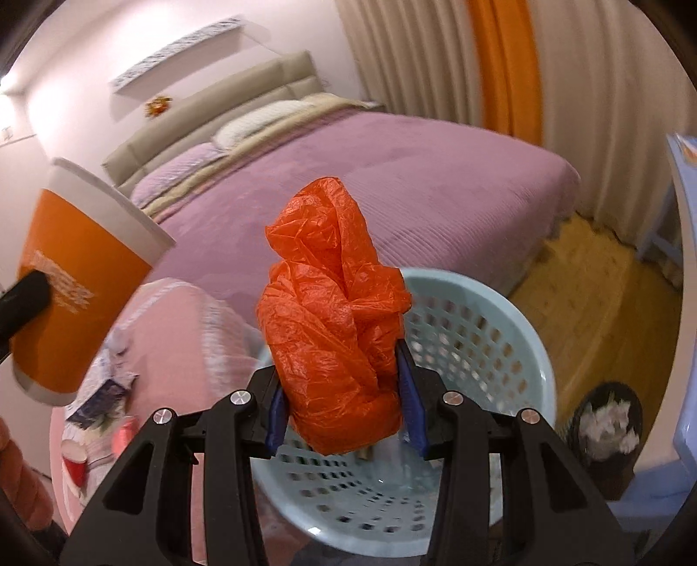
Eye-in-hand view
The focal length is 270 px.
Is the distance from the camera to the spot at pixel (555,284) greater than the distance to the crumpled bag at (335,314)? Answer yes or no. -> yes
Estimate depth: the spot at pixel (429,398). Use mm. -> around 76 mm
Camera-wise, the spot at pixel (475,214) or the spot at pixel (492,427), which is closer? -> the spot at pixel (492,427)
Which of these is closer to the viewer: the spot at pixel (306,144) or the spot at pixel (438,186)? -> the spot at pixel (438,186)
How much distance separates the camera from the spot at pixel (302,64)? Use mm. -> around 1637 mm
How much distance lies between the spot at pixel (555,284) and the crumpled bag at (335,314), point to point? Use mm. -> around 1204 mm
